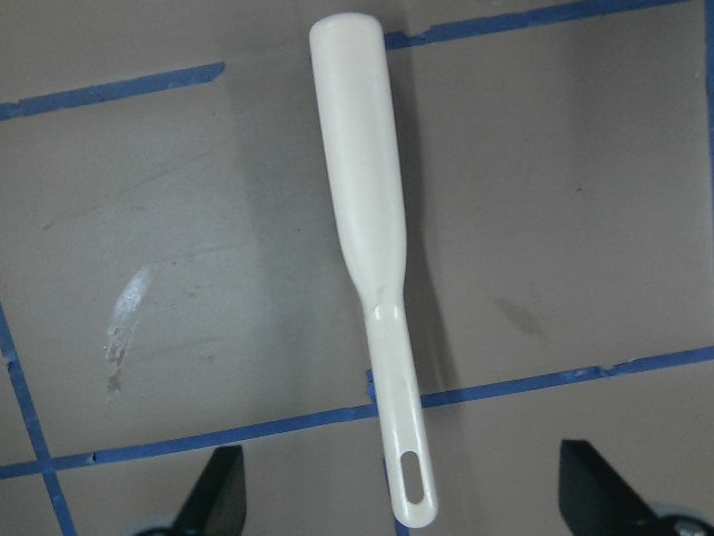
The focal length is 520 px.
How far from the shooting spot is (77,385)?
0.338 m

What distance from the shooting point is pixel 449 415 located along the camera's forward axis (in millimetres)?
351

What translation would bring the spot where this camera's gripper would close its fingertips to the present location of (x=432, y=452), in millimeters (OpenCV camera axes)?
(38, 69, 196)

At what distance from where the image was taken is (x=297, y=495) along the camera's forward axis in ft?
1.174

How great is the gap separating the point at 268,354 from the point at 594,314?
21.5cm

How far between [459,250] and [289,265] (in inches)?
4.24

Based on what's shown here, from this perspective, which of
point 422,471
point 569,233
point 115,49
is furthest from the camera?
point 569,233

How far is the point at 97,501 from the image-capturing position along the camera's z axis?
35.4 cm

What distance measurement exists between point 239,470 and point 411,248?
210mm

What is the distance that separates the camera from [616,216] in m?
0.329

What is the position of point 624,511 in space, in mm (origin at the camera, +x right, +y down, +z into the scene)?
(57, 52, 110)

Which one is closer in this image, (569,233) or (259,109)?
(259,109)

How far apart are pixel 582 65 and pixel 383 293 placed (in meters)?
0.185

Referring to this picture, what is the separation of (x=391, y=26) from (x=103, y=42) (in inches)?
6.58

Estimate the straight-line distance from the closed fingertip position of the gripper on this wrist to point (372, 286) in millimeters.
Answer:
121

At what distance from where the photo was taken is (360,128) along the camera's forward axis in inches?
10.23

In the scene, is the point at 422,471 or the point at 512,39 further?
the point at 512,39

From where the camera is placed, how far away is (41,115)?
306 millimetres

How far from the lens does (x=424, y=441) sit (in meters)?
0.263

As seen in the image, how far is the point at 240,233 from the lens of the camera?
0.323m

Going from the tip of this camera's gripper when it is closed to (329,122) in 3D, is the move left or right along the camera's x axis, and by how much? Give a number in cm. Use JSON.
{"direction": "left", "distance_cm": 2.7}

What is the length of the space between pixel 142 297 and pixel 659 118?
341 mm

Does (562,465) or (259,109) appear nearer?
(562,465)

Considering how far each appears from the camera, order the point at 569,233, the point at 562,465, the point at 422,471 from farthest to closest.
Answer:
the point at 569,233, the point at 422,471, the point at 562,465

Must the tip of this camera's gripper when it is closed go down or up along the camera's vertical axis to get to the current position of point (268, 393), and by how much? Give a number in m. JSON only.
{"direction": "down", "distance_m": 0.025}

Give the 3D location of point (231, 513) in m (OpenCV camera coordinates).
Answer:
(-0.032, 0.062, 0.131)

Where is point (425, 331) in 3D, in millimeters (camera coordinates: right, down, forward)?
(43, 41, 339)
